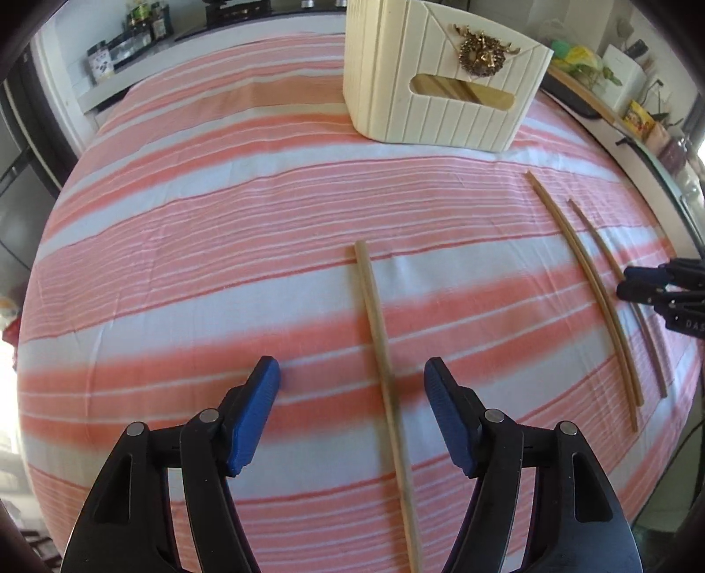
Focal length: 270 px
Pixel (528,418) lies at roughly 112 mm from the camera.
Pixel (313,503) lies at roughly 93 mm from the camera.
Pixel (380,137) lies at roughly 193 mm from the camera.
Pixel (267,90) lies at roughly 232 mm from the camera.
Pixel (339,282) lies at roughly 140 mm from the camera.
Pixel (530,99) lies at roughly 150 mm from the camera.
